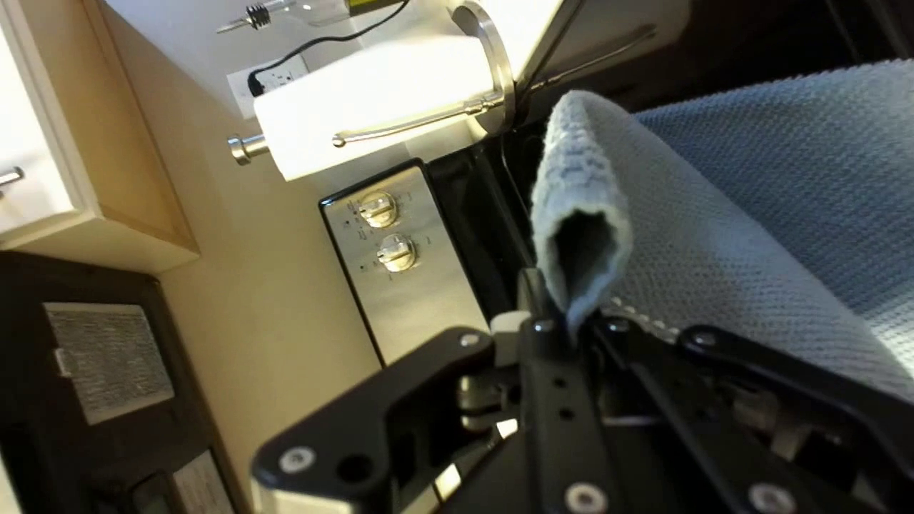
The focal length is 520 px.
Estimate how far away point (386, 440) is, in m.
0.09
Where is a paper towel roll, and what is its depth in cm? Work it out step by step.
Position in the image: (414, 73)
Edge pixels: (264, 135), (486, 59)
Size in pixels = sqrt((486 - 264)^2 + (135 - 59)^2) = 235 px
Real size ≈ 27.9 cm
Depth = focal length * real size / size in pixels = 520 * 27.9 / 235 = 61.7 cm
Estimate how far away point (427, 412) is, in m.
0.11
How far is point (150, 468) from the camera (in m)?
0.56
